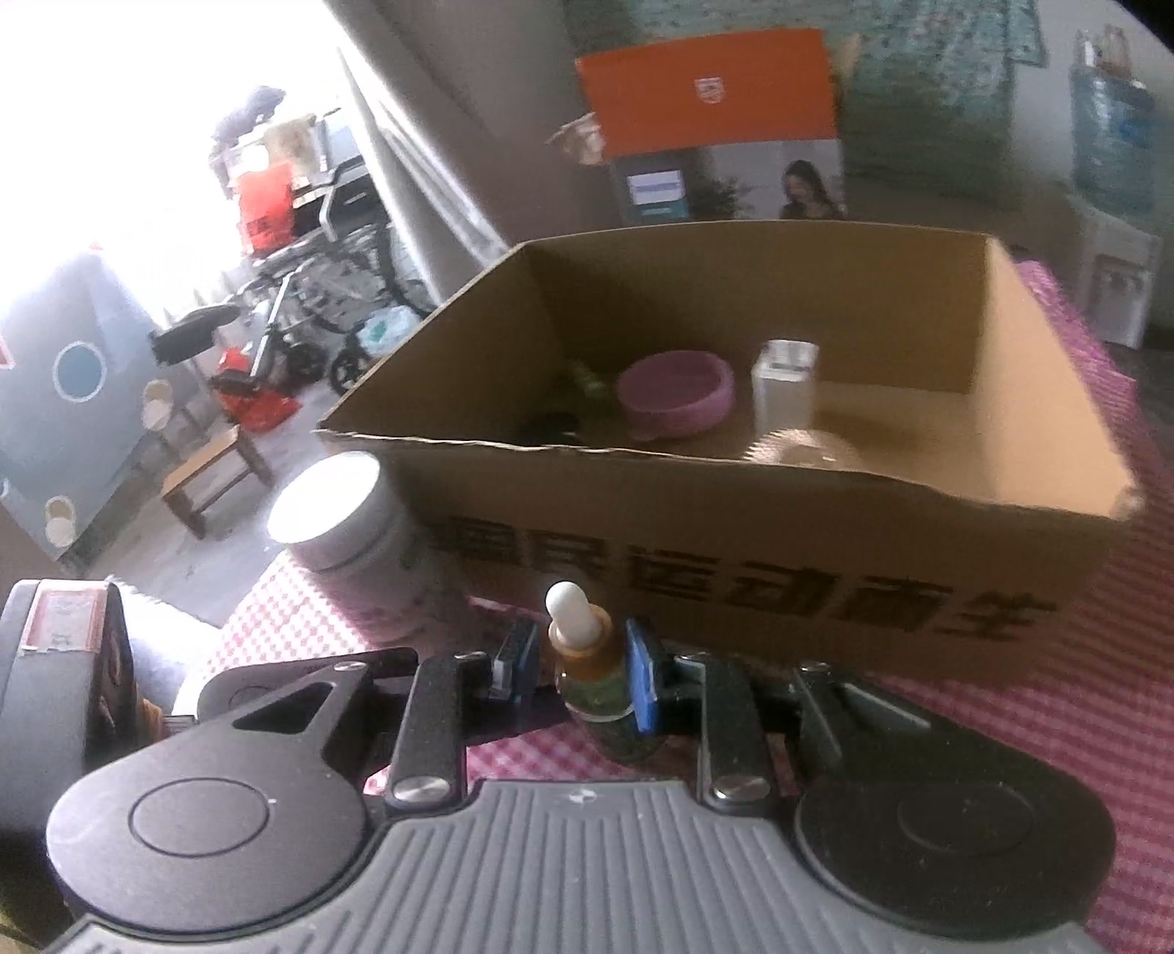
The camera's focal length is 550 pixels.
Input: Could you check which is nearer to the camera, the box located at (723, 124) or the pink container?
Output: pink container
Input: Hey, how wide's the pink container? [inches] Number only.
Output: 2.7
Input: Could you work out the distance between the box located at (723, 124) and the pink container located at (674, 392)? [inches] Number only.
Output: 28.5
